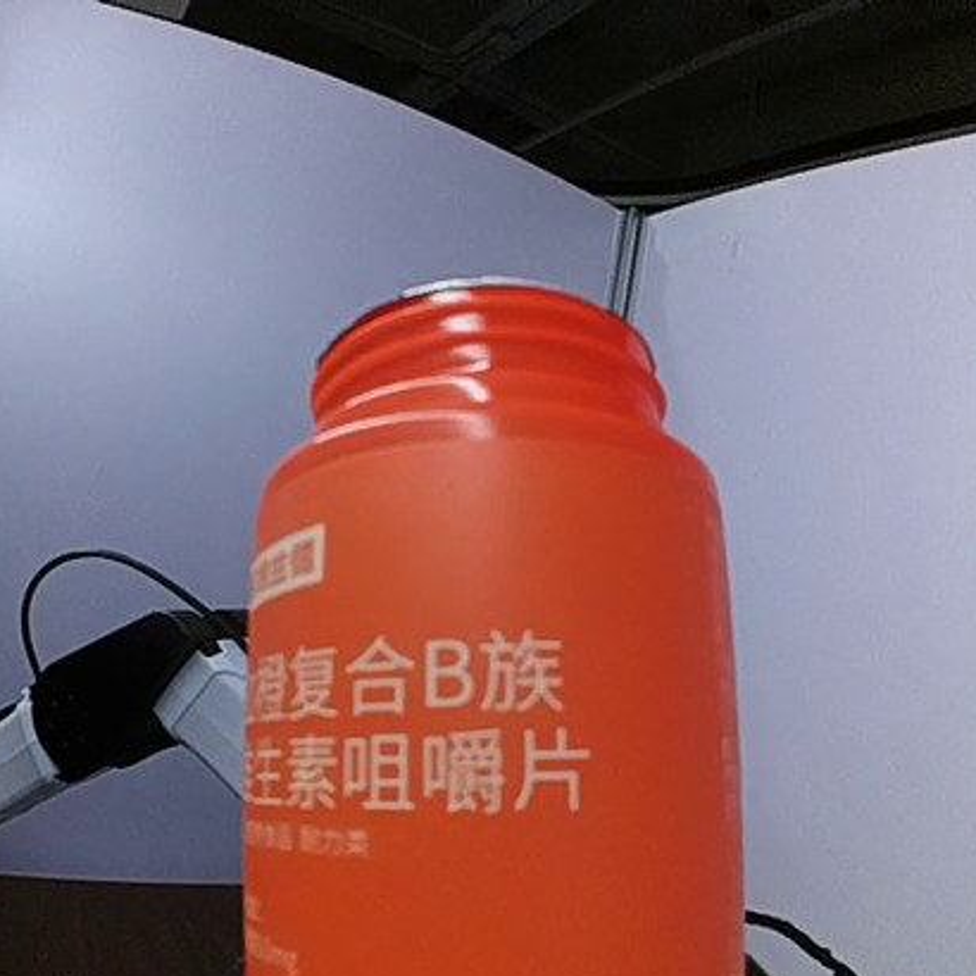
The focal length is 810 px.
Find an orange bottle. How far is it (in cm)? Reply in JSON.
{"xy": [498, 886], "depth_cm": 5.8}
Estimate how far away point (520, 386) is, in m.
0.07
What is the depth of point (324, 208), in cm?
83.7
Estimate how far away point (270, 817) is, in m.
0.07
